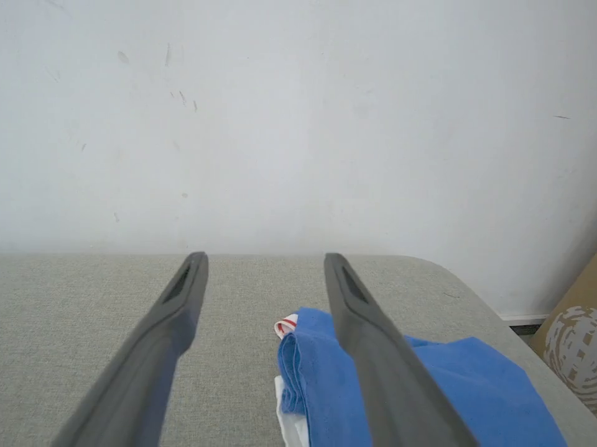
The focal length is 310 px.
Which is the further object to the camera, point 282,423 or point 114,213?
point 114,213

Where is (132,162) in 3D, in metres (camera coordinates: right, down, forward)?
(-0.274, -0.101, 0.480)

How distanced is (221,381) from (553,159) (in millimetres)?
693

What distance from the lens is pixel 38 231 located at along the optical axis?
51.3 cm

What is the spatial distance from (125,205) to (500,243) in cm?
76.9

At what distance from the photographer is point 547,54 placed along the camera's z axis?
1.646 feet

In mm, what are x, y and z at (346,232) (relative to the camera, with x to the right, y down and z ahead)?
(94, 18, 624)

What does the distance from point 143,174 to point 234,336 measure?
13.18 inches

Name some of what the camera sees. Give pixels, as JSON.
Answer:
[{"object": "blue cloth", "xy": [450, 385]}]

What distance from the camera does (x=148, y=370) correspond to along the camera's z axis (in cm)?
6.3

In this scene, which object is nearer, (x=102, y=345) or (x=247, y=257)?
(x=102, y=345)

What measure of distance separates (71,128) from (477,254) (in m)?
0.817

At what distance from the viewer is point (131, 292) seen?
1.144ft

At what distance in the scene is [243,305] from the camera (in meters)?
0.355

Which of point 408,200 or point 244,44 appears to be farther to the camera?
point 408,200

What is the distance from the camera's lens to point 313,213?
1.937 feet

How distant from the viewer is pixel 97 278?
363 mm

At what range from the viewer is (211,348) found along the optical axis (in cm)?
29.3
